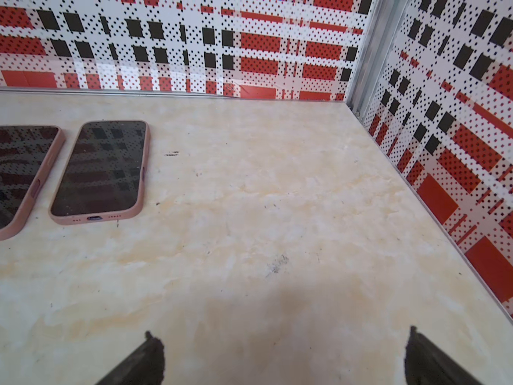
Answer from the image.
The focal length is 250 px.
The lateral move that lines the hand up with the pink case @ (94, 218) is 6.7 in to the left.
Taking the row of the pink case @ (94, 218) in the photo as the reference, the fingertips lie below it.
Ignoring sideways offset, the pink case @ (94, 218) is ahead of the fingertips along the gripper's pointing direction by 5.5 in.
